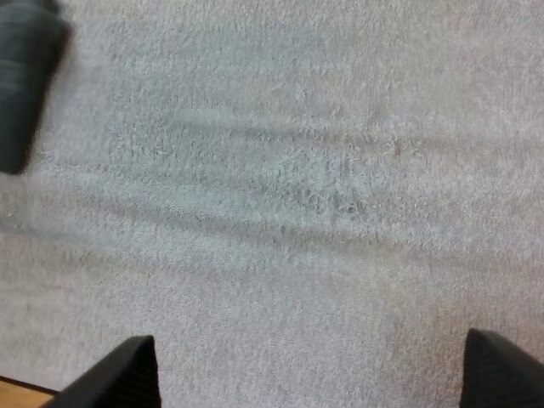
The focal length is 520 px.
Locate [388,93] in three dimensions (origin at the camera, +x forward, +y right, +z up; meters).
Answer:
(0.293, 0.062, 0.067)

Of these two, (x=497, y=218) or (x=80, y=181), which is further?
(x=80, y=181)

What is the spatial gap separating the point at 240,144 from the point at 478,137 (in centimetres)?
13.6

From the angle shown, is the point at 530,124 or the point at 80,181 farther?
the point at 80,181

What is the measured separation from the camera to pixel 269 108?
31.5 centimetres

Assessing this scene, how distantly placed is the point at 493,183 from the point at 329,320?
113 millimetres

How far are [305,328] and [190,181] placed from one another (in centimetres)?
11.7

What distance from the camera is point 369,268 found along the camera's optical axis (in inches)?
11.18

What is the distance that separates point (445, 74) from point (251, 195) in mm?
129

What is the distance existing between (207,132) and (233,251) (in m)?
0.078

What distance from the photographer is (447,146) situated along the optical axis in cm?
27.6

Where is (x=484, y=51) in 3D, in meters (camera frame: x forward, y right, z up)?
(0.277, 0.109, 0.085)

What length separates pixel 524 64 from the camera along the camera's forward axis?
27.0 cm

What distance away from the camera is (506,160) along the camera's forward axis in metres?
0.266

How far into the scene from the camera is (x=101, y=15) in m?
0.376

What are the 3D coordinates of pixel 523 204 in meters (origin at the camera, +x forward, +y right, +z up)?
(0.261, 0.123, 0.004)

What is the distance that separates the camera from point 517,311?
0.839 feet

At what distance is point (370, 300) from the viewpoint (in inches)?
11.07

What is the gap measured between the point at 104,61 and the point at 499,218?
0.918 ft

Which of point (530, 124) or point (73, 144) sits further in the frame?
point (73, 144)

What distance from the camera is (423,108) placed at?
28.4 centimetres
